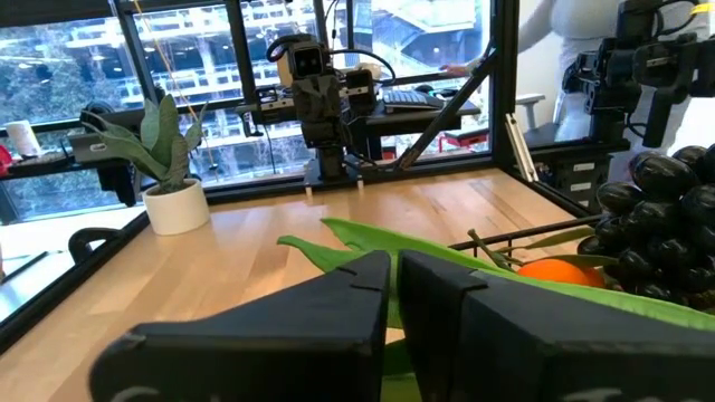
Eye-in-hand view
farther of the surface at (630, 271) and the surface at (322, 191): surface at (322, 191)
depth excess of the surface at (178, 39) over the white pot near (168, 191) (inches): 86.8
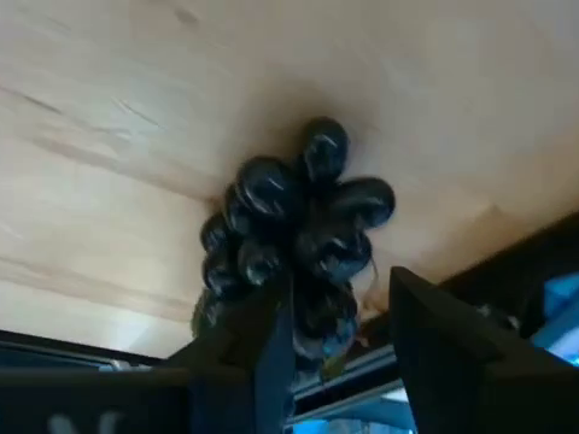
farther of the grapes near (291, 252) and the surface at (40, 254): surface at (40, 254)
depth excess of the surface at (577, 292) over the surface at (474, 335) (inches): 3.1
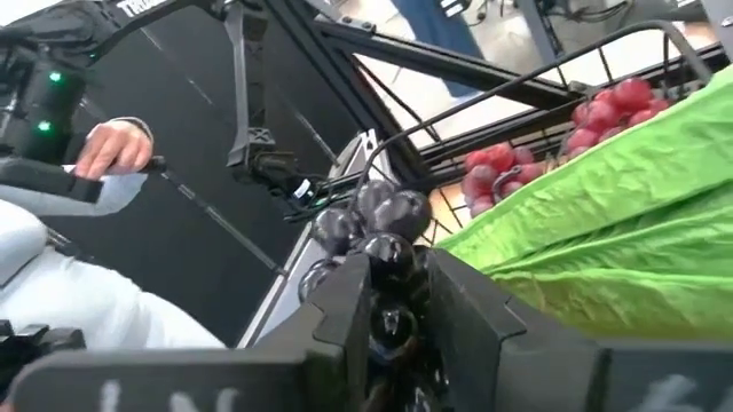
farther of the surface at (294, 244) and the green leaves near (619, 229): surface at (294, 244)
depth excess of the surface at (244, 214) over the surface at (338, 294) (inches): 84.2
